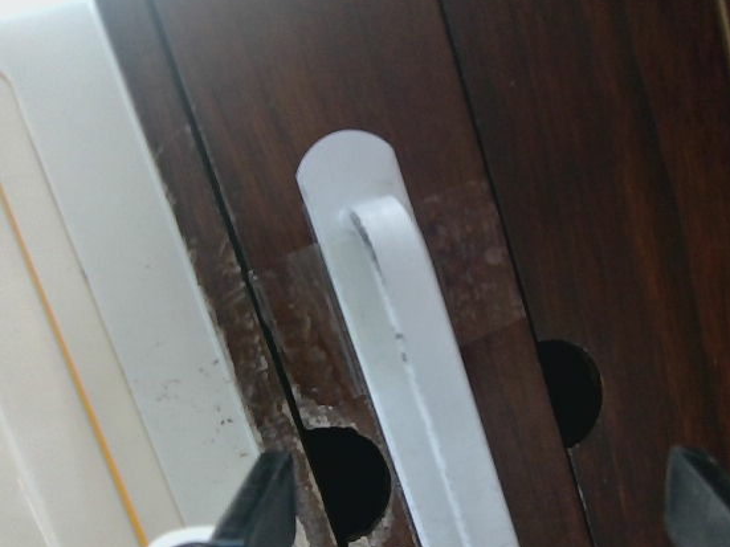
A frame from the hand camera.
How far must you still advance to be level with the long white bar handle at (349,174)?
(a) 60 millimetres
(b) 36 millimetres
=> b
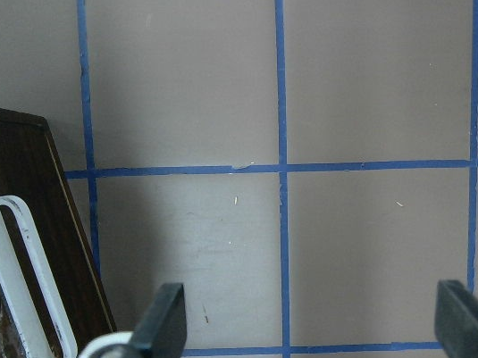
How far must you still advance to be level with the white handle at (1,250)?
(a) 186 millimetres
(b) 125 millimetres
=> a
